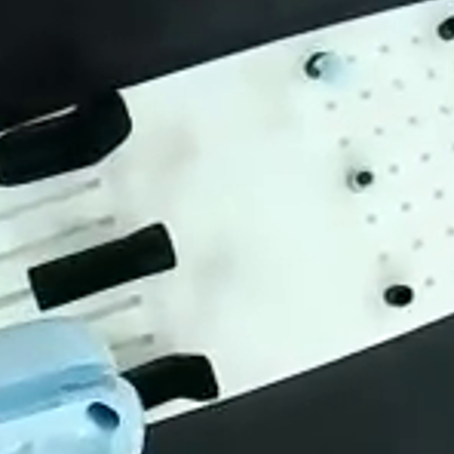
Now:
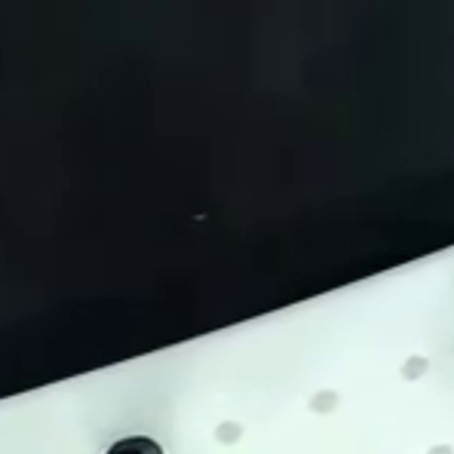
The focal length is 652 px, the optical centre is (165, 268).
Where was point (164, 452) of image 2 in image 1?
[329, 66]
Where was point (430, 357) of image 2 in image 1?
[424, 39]
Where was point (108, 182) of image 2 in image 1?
out of view
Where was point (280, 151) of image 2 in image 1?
out of view
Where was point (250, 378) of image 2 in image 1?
[359, 40]
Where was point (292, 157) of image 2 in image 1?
out of view
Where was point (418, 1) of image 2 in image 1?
out of view
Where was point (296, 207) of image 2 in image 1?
out of view
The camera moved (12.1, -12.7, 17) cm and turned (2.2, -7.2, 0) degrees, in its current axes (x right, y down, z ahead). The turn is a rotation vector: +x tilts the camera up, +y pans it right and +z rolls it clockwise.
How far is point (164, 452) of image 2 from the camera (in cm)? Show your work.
Same point in image 1: (329, 66)
Lens distortion: too large to triangulate
Depth ≈ 12.9 cm
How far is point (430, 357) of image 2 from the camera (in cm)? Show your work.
Same point in image 1: (424, 39)
Lens distortion: too large to triangulate
Depth ≈ 12.2 cm
